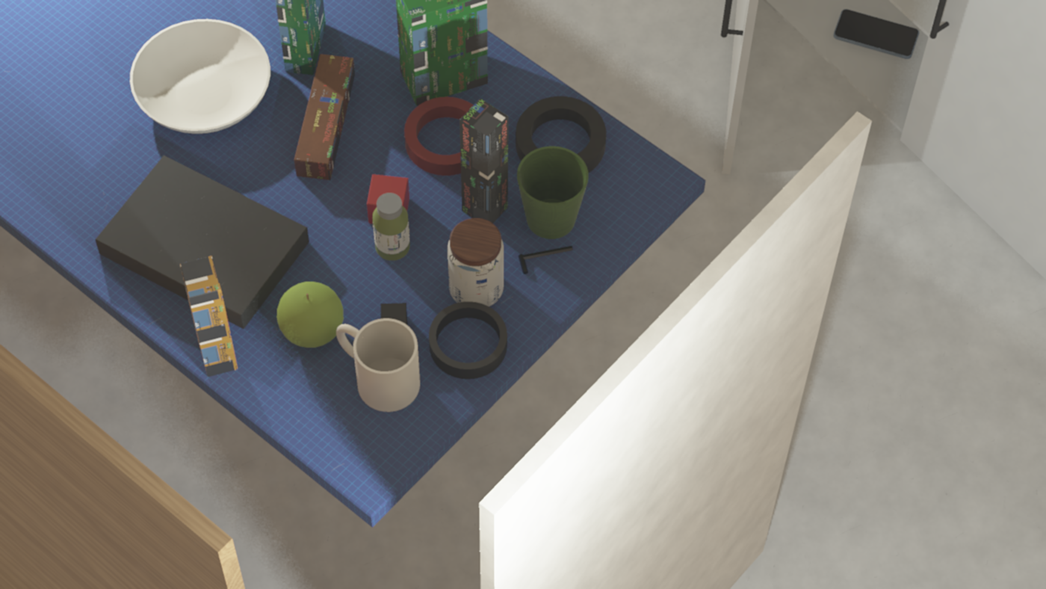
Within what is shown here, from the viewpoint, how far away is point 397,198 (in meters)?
2.546

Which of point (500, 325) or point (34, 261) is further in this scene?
point (34, 261)

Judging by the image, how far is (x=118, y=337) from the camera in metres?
3.535

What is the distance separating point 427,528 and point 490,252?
0.973 m

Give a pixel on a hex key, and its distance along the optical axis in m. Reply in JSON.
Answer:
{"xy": [540, 254], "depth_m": 2.613}

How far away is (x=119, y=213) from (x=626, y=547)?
0.743 metres

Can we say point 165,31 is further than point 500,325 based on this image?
Yes

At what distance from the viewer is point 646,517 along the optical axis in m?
2.617

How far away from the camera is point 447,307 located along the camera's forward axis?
255.0cm

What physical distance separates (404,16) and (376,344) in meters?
0.418

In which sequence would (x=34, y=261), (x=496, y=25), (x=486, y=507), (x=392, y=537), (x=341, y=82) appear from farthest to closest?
(x=496, y=25), (x=34, y=261), (x=392, y=537), (x=341, y=82), (x=486, y=507)

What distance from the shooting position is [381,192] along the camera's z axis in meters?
2.611

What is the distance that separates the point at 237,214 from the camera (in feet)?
8.543

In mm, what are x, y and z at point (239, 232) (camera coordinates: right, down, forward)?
(-344, -75, 2590)

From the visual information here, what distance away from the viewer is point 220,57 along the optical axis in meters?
2.762

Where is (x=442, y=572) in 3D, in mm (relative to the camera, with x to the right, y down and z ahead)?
(-125, 433, 3320)

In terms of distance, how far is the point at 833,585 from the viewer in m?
3.316

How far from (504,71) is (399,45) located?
0.146m
